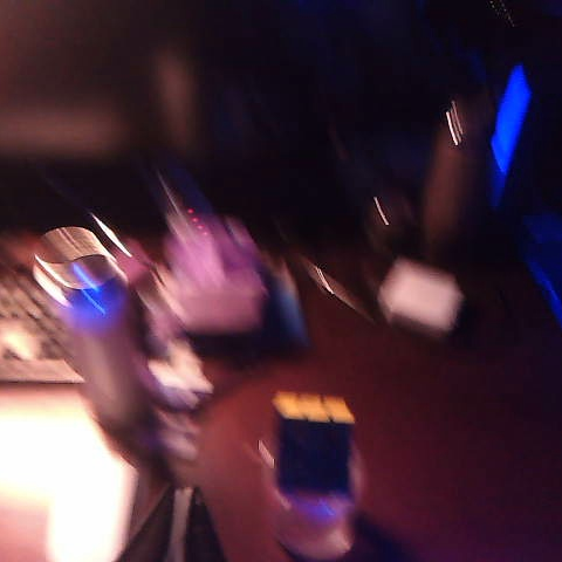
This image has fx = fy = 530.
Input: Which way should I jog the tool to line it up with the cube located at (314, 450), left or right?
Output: I'd say right.
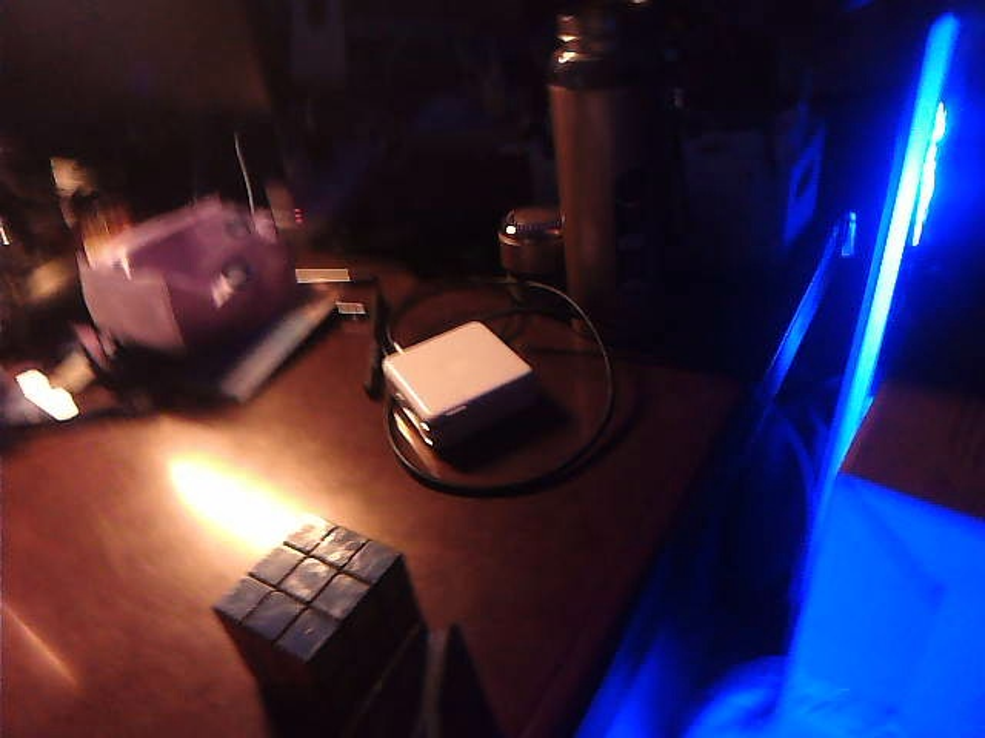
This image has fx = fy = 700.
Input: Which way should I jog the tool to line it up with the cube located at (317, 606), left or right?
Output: I'd say left.
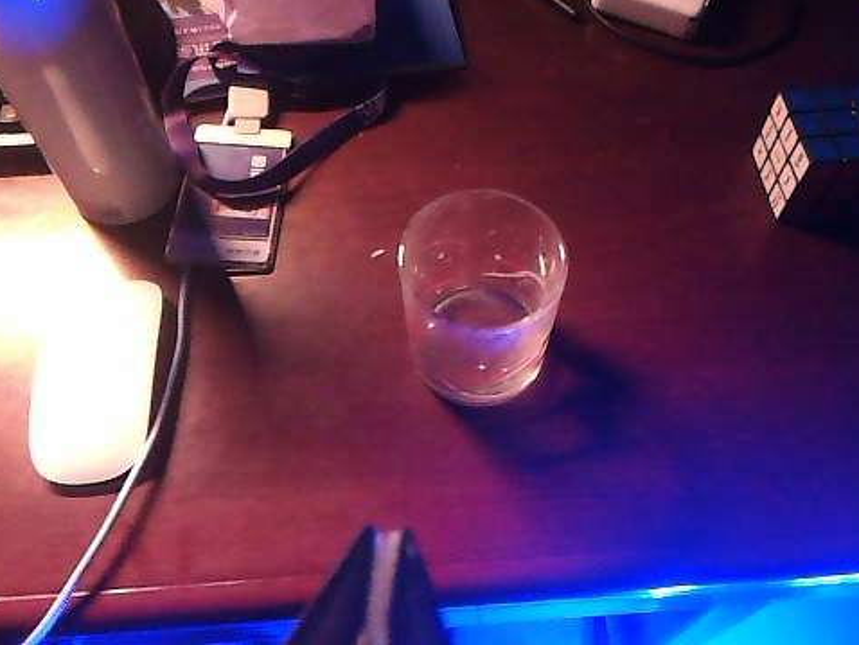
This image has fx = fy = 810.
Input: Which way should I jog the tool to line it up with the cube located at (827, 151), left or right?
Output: I'd say right.
